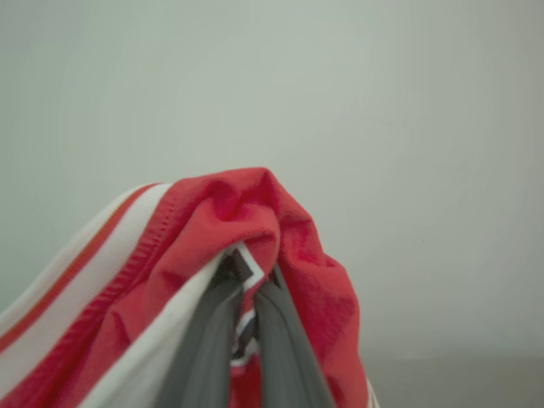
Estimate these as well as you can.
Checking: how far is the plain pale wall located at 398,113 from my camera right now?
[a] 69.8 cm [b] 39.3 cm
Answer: [a] 69.8 cm
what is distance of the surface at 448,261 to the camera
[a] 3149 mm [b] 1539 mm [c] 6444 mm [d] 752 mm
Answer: [d] 752 mm
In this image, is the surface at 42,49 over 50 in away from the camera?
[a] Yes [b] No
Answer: [b] No
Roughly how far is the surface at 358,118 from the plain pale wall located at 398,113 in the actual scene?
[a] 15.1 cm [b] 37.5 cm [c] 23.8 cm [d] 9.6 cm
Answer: [d] 9.6 cm
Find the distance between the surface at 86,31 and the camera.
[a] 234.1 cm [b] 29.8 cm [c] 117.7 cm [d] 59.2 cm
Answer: [d] 59.2 cm
